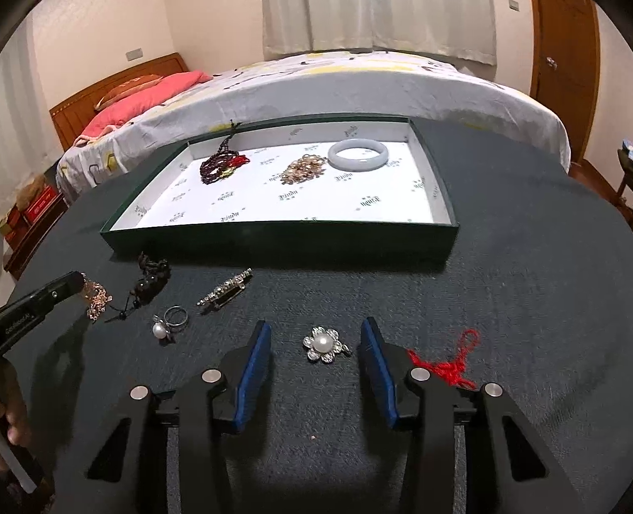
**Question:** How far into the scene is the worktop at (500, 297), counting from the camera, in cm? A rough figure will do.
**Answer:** About 14 cm

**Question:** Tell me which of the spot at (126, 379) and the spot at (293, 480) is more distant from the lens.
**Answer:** The spot at (126, 379)

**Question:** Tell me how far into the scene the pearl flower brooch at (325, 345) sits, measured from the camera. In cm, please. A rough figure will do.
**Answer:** About 13 cm

